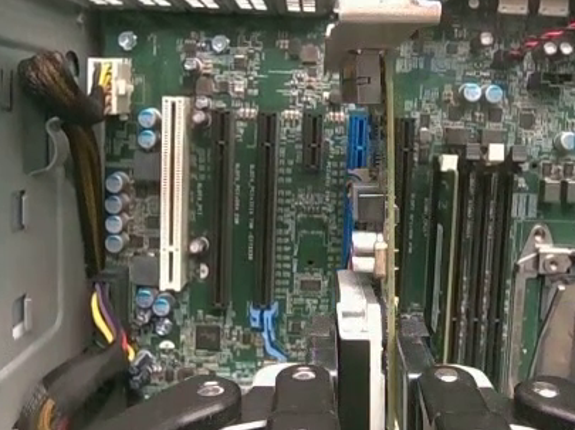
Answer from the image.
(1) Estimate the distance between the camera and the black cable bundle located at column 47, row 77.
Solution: 7.2 inches
